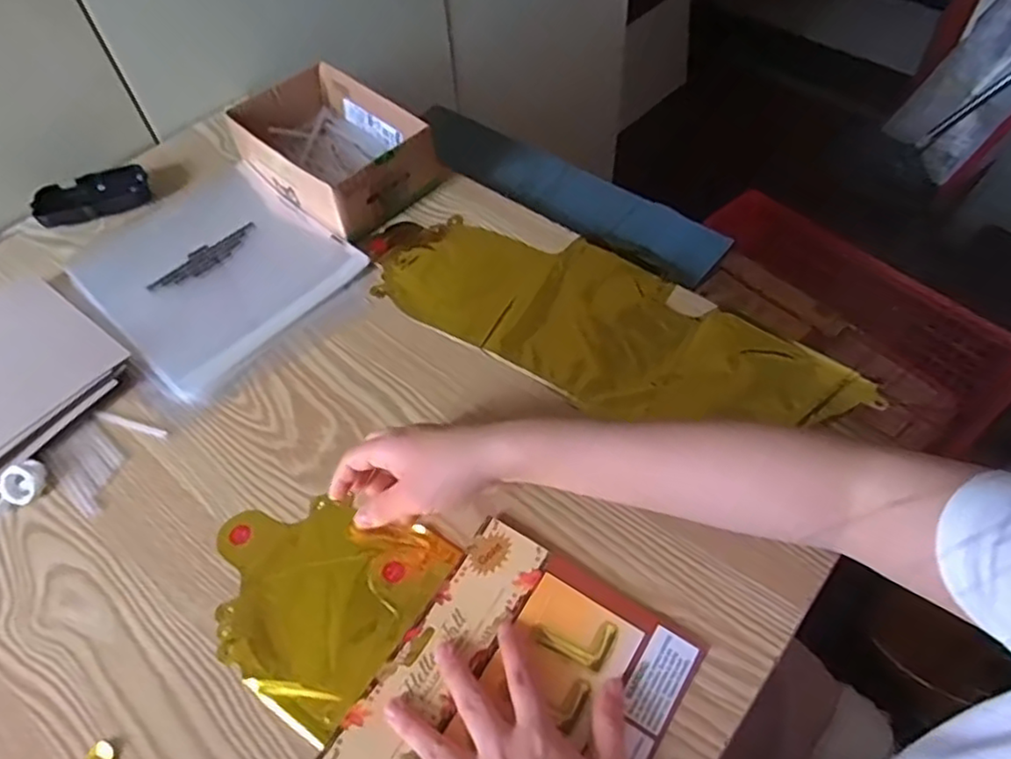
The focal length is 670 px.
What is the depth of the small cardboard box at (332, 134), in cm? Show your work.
Edges: (273, 86), (406, 207)
Actual span across the view ≈ 17.8 cm
Span in the image = √((406 - 273)² + (207 - 86)²) = 180 px
Depth = focal length · actual span / span in the image = 670 · 17.8 / 180 = 66.3 cm
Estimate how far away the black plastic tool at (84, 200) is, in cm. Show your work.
Edges: (32, 212), (149, 183)
Actual span across the view ≈ 12.3 cm
Span in the image = √((149 - 32)² + (212 - 183)²) = 121 px
Depth = focal length · actual span / span in the image = 670 · 12.3 / 121 = 68.1 cm
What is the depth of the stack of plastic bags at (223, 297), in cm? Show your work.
Edges: (136, 356), (310, 216)
Actual span across the view ≈ 20.7 cm
Span in the image = √((310 - 136)² + (356 - 216)²) = 223 px
Depth = focal length · actual span / span in the image = 670 · 20.7 / 223 = 62.2 cm
